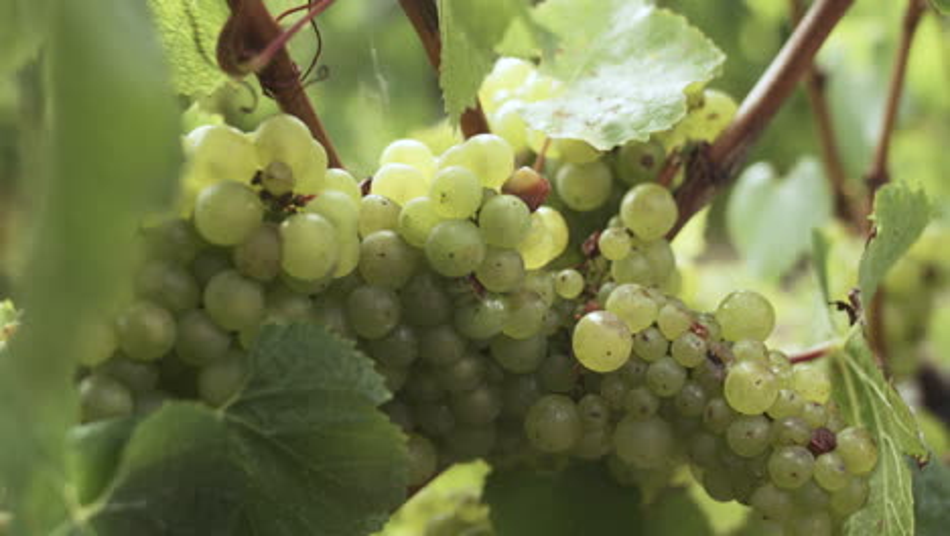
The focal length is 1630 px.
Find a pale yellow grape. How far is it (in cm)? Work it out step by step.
Pixel: (291, 149)
Opposite edges: (260, 124), (323, 175)
Apparent size = √((323 - 260)² + (175 - 124)²) = 81 px
True size ≈ 1.7 cm
Depth = focal length · true size / apparent size = 1630 · 1.7 / 81 = 34.2 cm
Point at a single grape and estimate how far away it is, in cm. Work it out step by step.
Pixel: (601, 342)
Opposite edges: (585, 315), (618, 368)
Apparent size = √((618 - 585)² + (368 - 315)²) = 62 px
True size ≈ 1.4 cm
Depth = focal length · true size / apparent size = 1630 · 1.4 / 62 = 36.8 cm
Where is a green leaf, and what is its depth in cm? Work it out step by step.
Pixel: (892, 232)
Opposite edges: (861, 299), (912, 189)
Apparent size = √((912 - 861)² + (299 - 189)²) = 121 px
True size ≈ 3.0 cm
Depth = focal length · true size / apparent size = 1630 · 3.0 / 121 = 40.4 cm
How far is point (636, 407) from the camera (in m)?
0.37
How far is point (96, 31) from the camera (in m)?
0.27
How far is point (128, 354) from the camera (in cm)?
32.3
